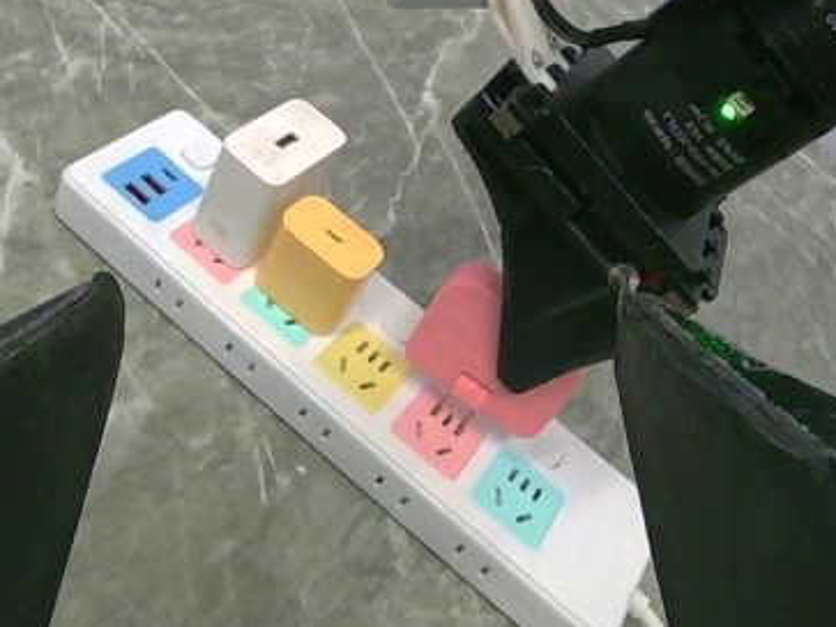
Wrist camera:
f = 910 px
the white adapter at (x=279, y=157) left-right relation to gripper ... Left
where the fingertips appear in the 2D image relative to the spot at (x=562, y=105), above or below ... Below
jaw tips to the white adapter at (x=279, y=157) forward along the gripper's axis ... 16.7 cm
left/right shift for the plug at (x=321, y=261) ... Left: 2.8 cm
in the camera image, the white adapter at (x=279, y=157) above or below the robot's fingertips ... Above
